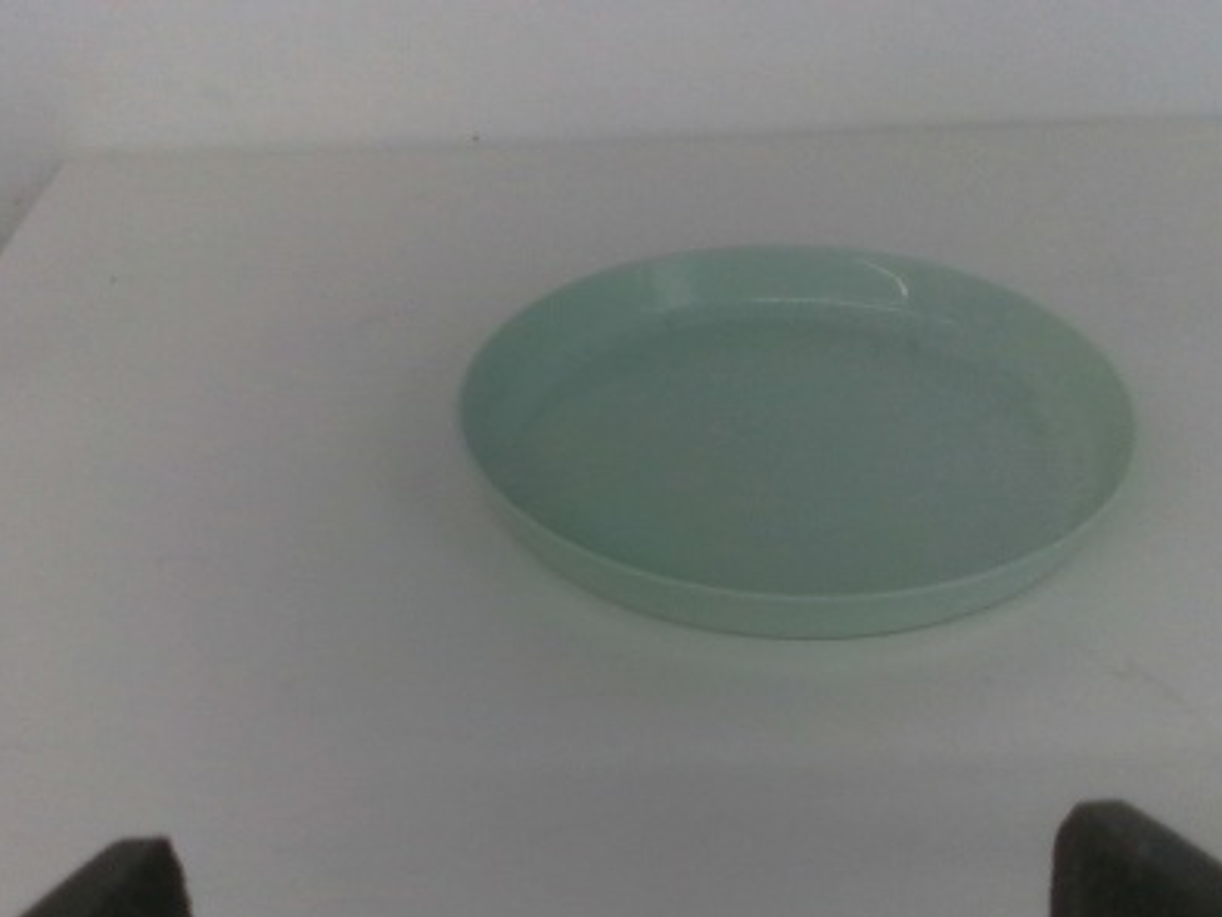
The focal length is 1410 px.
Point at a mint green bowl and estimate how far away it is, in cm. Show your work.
Position in the image: (800, 436)
Opposite edges: (467, 442), (1133, 442)
Size in pixels = 1133 - 467 = 666 px
Actual size ~ 18.4 cm
Depth = focal length * actual size / size in pixels = 1410 * 18.4 / 666 = 39.0 cm
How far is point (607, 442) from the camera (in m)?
0.414
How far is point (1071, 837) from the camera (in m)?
0.114
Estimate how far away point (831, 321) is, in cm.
46.9
